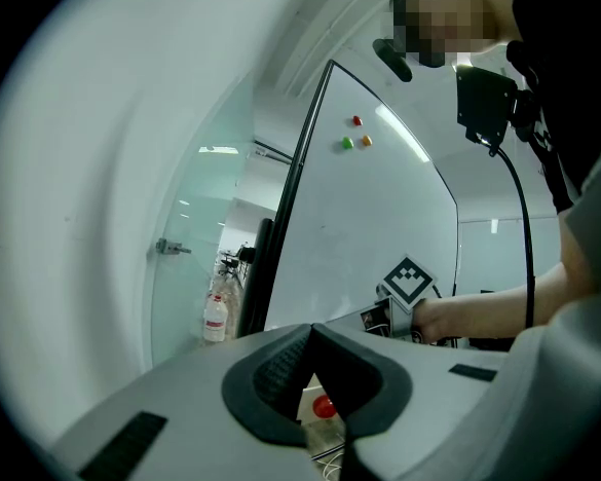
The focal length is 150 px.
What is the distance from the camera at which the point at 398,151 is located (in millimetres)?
419

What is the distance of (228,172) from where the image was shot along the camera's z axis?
1344mm

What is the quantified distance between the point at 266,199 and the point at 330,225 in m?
3.03

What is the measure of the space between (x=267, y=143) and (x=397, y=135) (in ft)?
6.04

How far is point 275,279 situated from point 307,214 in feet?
0.40

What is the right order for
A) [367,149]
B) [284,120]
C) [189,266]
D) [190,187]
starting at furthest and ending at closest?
[284,120]
[189,266]
[190,187]
[367,149]

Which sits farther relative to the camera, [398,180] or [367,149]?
[398,180]

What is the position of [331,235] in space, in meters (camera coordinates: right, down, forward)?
(0.057, -0.009, 0.285)

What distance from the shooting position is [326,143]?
28.9 centimetres

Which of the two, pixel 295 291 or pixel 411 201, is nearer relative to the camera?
pixel 295 291

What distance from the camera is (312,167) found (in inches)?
10.75

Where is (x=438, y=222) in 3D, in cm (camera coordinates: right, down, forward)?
(62.8, -8.9, 56.2)

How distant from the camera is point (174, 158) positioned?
603 millimetres

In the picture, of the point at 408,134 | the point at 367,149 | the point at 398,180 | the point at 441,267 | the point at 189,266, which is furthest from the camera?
the point at 189,266

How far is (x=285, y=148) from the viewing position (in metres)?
1.95

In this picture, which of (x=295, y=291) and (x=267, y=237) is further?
(x=295, y=291)

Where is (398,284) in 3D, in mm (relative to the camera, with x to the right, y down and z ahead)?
(137, 61, 190)

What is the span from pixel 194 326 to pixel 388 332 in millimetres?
1573

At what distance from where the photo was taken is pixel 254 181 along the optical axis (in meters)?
3.00

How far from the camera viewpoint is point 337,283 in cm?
28.8

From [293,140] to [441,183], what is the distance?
6.423ft

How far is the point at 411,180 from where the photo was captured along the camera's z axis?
17.46 inches

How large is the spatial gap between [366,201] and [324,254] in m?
0.16
